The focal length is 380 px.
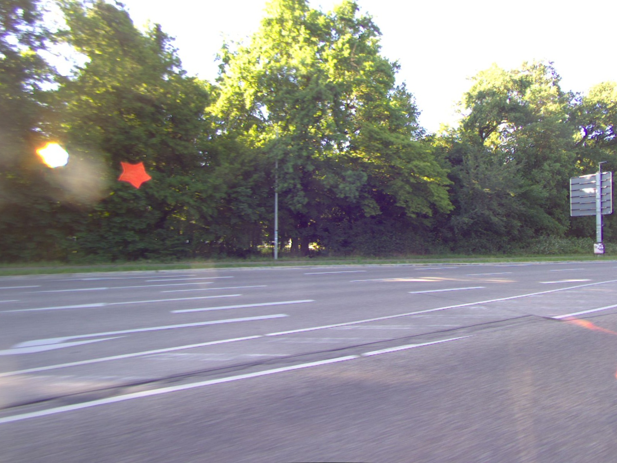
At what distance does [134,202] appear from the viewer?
69.5ft

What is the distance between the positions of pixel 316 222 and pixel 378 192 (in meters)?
5.89

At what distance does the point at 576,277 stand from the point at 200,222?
1993cm

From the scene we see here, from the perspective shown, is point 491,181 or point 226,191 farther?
point 491,181

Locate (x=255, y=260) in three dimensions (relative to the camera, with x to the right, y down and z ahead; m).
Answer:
(-2.60, 1.39, 18.91)

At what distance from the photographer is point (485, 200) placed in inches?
1097

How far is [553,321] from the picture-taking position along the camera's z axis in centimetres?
648

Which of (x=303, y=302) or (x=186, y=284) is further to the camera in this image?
(x=186, y=284)

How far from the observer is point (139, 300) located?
27.7 feet

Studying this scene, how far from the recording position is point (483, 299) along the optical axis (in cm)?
861

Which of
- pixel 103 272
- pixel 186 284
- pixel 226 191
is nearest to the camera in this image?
pixel 186 284

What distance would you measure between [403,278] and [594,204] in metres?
25.0

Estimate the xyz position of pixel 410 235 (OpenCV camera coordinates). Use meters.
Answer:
(7.45, 0.27, 27.24)

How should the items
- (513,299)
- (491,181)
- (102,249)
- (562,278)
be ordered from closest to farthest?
(513,299) < (562,278) < (102,249) < (491,181)

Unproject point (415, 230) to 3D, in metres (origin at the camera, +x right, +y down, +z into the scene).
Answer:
(7.97, -0.06, 27.70)

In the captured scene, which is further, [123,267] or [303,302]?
[123,267]

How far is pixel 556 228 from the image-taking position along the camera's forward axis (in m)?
34.7

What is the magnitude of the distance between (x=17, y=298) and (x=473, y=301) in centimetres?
1019

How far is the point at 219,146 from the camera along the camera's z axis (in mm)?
22312

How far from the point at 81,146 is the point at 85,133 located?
0.59 meters

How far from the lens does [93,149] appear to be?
1877cm

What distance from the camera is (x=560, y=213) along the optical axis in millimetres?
35425

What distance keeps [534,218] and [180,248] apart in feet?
94.2
